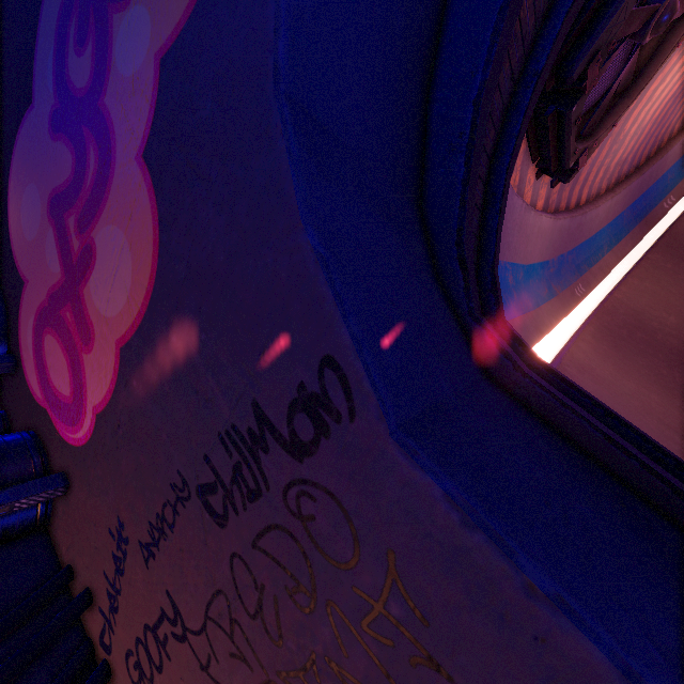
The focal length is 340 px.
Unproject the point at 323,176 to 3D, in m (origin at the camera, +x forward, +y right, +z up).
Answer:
(2.32, -0.13, 1.12)

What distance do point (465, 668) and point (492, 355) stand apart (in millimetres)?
2876

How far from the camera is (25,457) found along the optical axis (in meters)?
4.20

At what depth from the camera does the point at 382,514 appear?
5.83ft

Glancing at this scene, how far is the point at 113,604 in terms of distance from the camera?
3465 mm

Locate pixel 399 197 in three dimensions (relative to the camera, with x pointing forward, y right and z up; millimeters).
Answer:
(3598, 601, 1523)

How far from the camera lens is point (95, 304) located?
347 cm

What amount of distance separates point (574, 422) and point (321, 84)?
3.77 metres

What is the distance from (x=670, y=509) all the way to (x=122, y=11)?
660 centimetres

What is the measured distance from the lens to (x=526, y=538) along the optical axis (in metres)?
1.59

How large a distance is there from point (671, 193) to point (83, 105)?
1372 inches

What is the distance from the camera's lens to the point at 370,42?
2947 millimetres

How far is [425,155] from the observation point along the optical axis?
13.7 ft

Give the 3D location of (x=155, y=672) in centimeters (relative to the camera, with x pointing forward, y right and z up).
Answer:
(306, -167, -296)

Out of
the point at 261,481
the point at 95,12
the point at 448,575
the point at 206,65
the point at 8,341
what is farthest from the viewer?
the point at 8,341

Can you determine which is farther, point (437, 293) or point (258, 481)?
point (437, 293)

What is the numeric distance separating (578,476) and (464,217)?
2840 mm

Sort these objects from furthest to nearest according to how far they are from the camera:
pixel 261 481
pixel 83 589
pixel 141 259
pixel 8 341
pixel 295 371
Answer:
pixel 8 341
pixel 83 589
pixel 141 259
pixel 261 481
pixel 295 371

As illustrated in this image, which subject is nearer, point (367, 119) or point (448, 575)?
point (448, 575)

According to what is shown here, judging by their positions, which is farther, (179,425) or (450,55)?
(450,55)

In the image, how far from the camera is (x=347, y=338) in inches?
73.1

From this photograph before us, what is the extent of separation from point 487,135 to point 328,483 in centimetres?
554

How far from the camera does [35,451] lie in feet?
14.2
